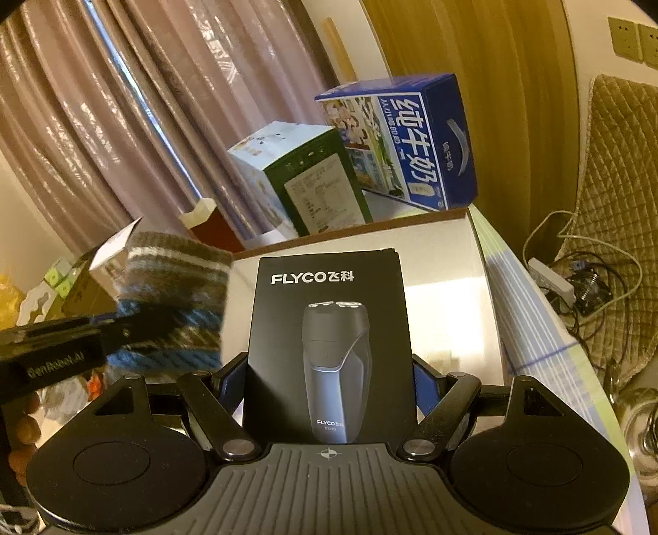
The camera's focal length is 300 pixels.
[request] What's the camera depth reading for the sock @ <177, 288>? (Unit: mm)
[reply] 198 mm
[request] Tell me how far into the scene the black FLYCO shaver box @ <329, 329> sits, measured from the camera. (Unit: mm)
[reply] 129 mm
[request] depth of the spot at <346, 167>
(Unit: mm)
[reply] 440 mm
[request] Estimate how far from the lens the spot at <513, 277> is. (Unit: mm)
[reply] 358 mm
[request] Estimate the extra distance from the camera to the spot at <531, 222> compared with the spot at <461, 113>. (Unit: mm)
[reply] 329 mm
